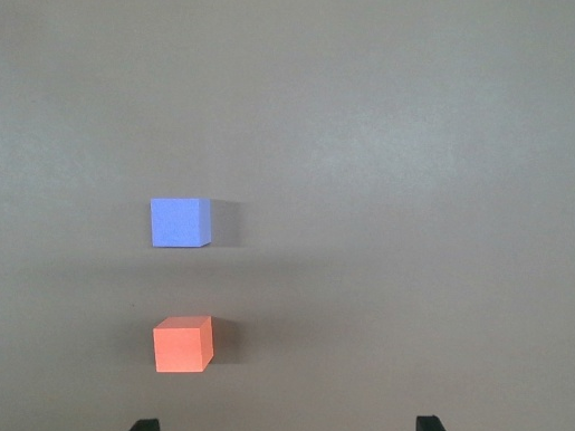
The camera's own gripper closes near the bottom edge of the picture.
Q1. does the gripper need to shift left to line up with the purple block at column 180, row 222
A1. yes

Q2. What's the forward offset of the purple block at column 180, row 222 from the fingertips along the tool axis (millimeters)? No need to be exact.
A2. 383

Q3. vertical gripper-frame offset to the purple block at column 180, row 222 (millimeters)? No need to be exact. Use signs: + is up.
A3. 72

